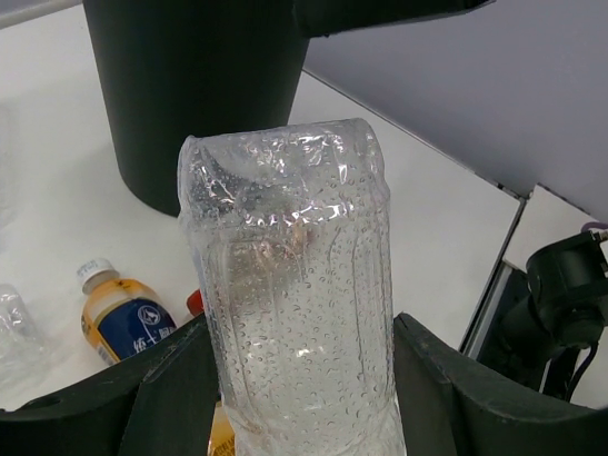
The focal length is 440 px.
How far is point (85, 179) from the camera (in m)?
0.460
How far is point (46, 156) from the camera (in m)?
0.464
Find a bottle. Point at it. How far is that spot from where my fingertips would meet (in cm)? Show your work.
Where the fingertips would meet: pixel (309, 320), depth ≈ 14.9 cm
Bottle: pixel (285, 205), depth ≈ 10.1 cm
Ahead = object depth - fingertip depth = 10.1 - 14.9 = -4.8 cm
Right of the fingertips ≈ -0.4 cm
Down from the fingertips ≈ -3.2 cm
Distance = sqrt(ahead^2 + right^2 + down^2) = sqrt((-4.8)^2 + (-0.4)^2 + (-3.2)^2) = 5.8 cm
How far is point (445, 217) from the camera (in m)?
0.581
